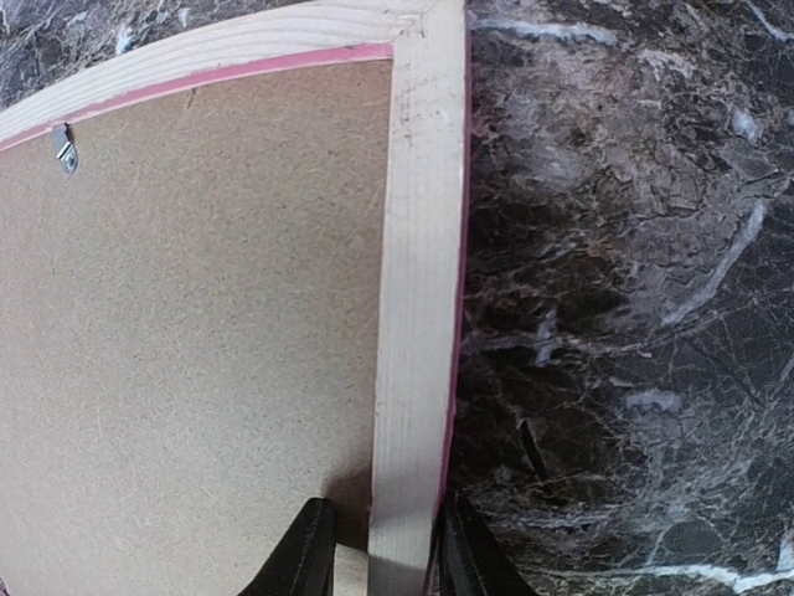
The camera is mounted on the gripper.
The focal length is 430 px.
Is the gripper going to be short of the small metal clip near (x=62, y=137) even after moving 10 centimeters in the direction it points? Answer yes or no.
No
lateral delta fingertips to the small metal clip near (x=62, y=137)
That's 0.116 meters to the left.
